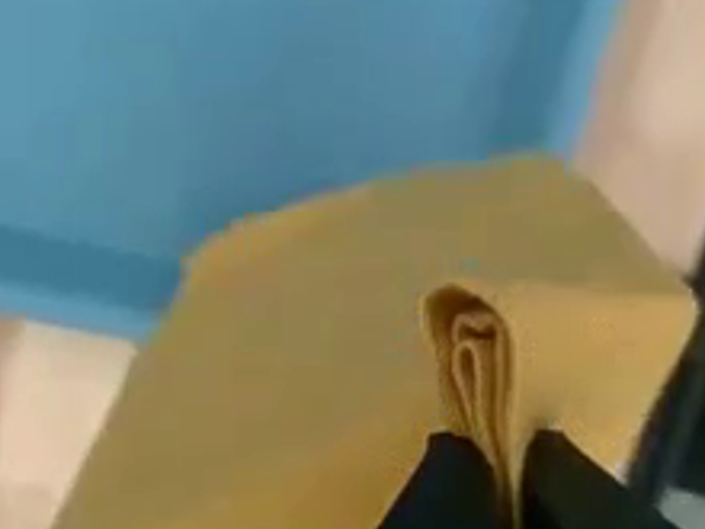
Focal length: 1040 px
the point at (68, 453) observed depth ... 13.6 in
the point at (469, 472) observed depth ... 3.7 in
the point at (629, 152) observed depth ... 14.0 in
